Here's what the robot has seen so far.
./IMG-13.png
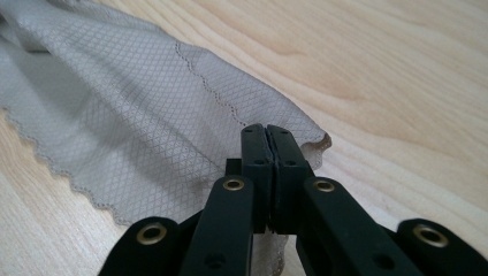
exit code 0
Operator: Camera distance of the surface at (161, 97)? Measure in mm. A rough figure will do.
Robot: 125
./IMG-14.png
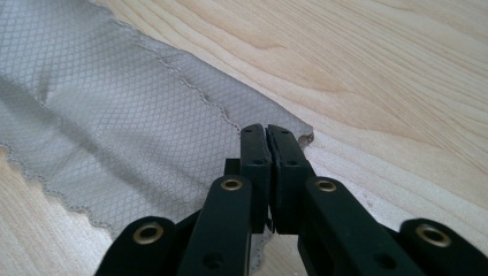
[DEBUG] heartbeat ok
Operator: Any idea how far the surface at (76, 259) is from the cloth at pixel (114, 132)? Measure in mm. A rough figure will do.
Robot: 58
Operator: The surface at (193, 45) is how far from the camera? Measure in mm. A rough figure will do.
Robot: 165
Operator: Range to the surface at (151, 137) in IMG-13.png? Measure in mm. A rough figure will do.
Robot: 106
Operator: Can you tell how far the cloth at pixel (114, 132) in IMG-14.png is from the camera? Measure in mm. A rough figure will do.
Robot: 115
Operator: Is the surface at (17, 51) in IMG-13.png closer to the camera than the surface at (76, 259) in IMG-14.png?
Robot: nope
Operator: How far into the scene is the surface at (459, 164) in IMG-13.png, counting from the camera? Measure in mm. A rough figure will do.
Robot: 142
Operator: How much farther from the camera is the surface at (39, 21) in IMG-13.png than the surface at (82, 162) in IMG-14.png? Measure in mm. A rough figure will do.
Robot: 21
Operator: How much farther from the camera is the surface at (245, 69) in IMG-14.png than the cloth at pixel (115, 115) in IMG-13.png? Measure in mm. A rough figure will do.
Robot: 41
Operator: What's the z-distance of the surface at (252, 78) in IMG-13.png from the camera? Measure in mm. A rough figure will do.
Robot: 132
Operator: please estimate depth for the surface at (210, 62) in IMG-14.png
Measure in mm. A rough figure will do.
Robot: 158
